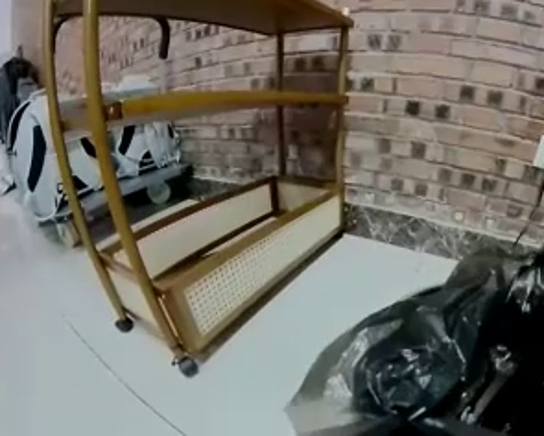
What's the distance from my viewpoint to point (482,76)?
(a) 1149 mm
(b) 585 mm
b
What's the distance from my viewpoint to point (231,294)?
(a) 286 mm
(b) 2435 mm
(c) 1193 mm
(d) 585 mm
d
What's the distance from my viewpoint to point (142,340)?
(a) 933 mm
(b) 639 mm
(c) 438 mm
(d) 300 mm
b
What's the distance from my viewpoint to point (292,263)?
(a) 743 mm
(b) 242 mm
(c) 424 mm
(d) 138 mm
a
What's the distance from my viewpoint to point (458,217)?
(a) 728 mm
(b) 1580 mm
a
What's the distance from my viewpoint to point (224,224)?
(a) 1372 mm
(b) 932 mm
b
